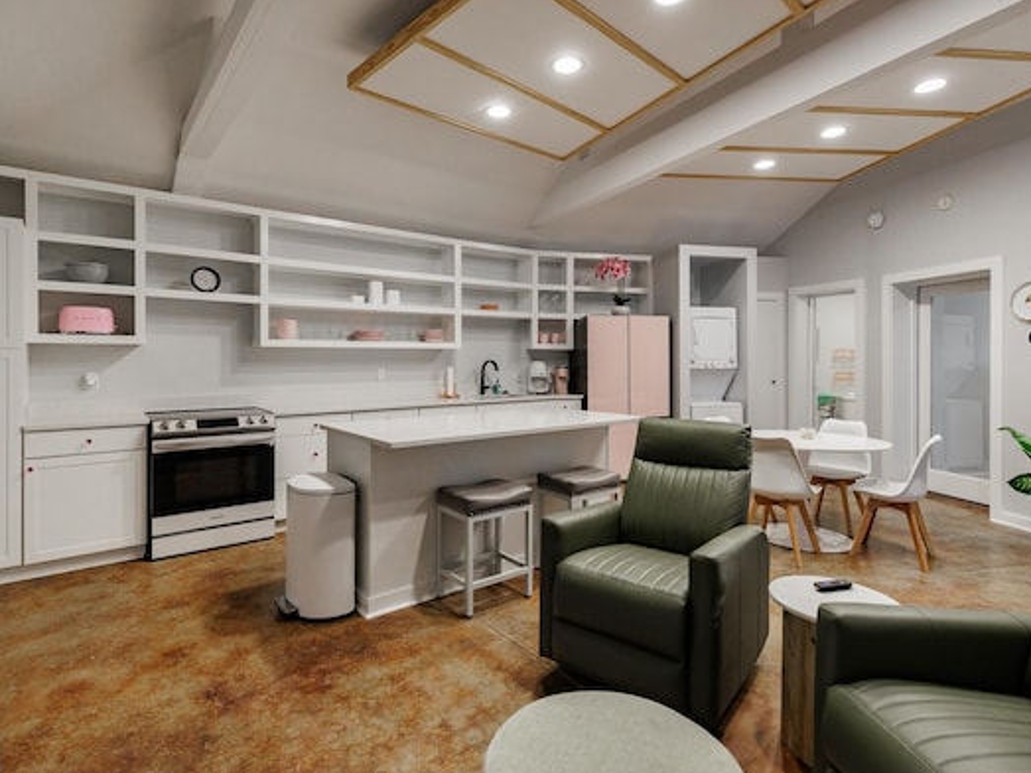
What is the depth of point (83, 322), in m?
3.73
